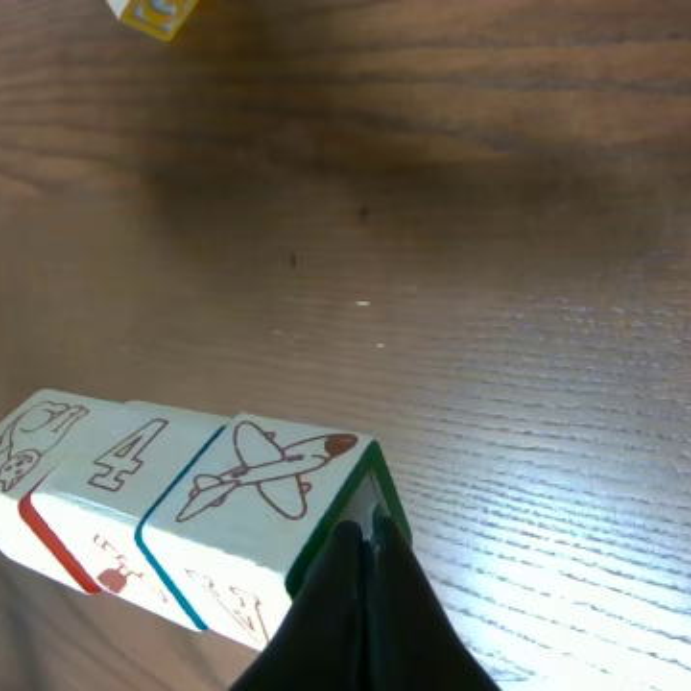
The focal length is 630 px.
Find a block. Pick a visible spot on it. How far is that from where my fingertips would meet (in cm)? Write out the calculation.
Where the fingertips would meet: pixel (348, 571), depth ≈ 9.5 cm
Block: pixel (285, 478), depth ≈ 9.9 cm
Ahead = object depth - fingertip depth = 9.9 - 9.5 = 0.4 cm
Right of the fingertips ≈ -1.0 cm
Down from the fingertips ≈ -1.3 cm
Distance = √(ahead² + right² + down²) = √(0.4² + (-1.0)² + (-1.3)²) = 1.7 cm
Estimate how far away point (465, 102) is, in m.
0.21
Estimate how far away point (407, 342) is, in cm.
23.1
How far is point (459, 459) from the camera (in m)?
0.22
